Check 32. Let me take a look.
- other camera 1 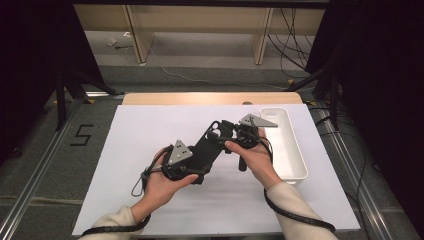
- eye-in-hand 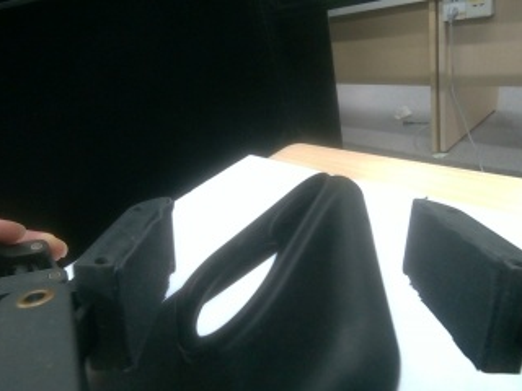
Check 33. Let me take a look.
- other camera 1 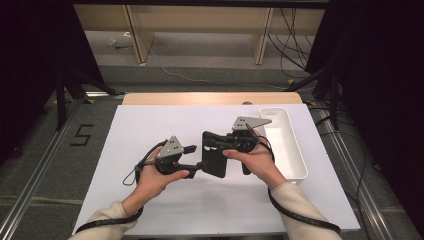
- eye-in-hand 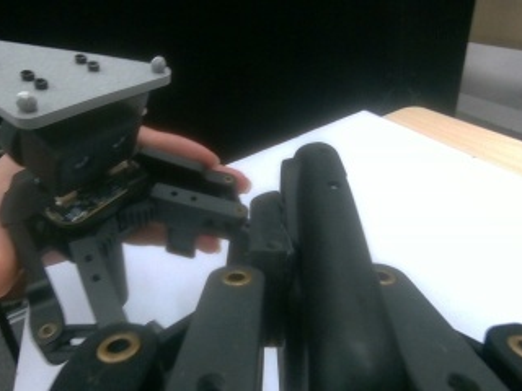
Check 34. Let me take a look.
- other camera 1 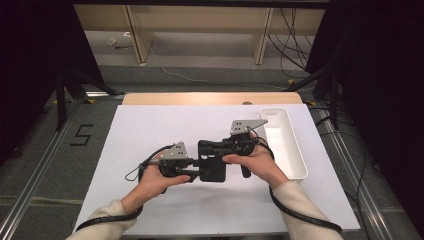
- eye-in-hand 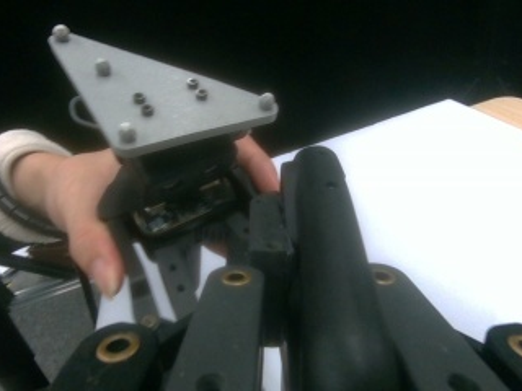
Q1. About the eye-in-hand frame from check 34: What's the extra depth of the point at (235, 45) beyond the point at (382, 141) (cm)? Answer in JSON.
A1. {"estimate_cm": 56.7}

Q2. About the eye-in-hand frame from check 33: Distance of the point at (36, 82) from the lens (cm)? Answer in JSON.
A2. {"estimate_cm": 13.3}

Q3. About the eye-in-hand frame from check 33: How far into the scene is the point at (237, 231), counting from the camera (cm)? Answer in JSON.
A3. {"estimate_cm": 17.7}

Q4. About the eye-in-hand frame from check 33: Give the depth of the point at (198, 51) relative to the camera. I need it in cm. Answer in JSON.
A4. {"estimate_cm": 103.8}

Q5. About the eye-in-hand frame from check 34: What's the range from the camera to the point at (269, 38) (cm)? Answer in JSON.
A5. {"estimate_cm": 105.5}

